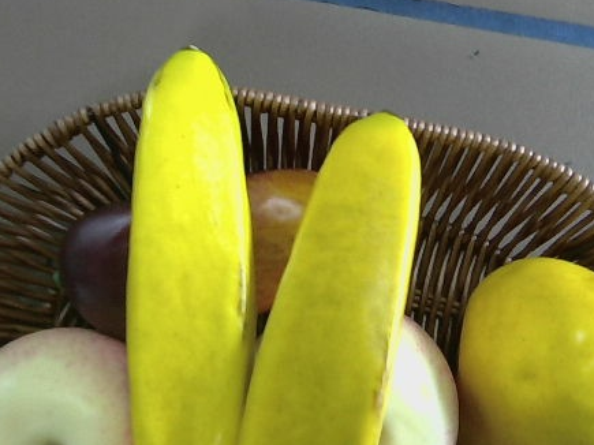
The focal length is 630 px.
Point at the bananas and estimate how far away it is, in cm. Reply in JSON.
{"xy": [336, 299], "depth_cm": 17.7}
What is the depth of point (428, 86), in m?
0.289
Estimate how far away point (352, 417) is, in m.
0.168
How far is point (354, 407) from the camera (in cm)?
16.9
